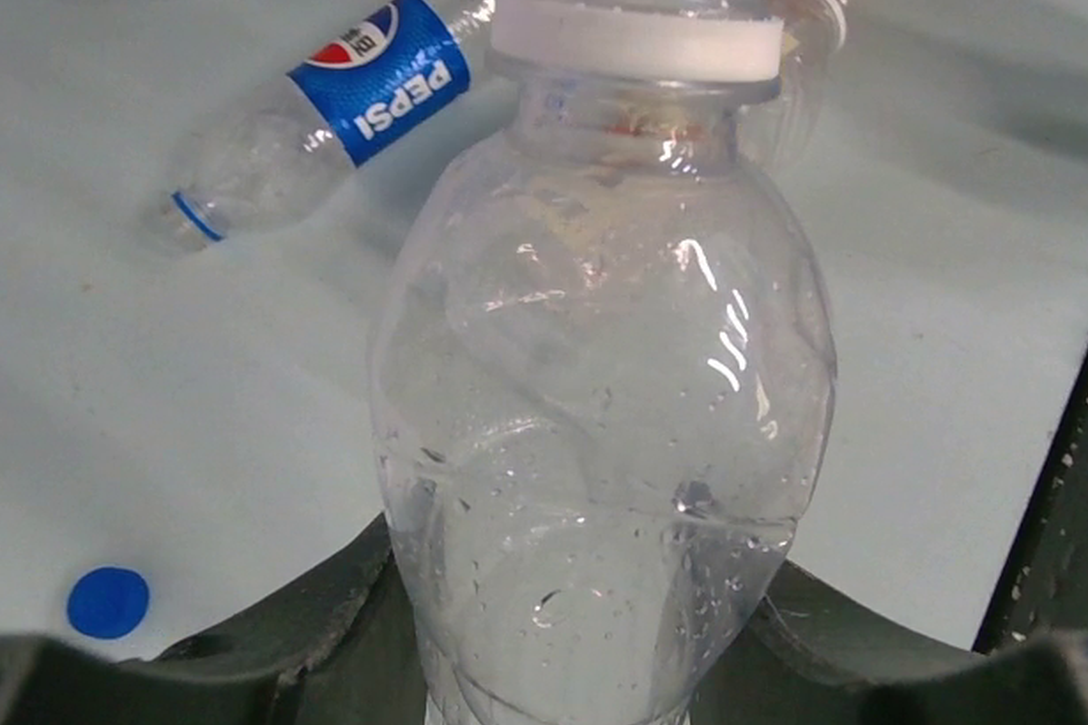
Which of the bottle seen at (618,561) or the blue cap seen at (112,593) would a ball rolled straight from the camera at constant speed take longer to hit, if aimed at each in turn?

the blue cap

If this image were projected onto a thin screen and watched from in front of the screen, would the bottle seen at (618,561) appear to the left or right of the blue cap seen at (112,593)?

right

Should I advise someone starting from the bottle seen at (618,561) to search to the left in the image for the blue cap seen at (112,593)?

yes

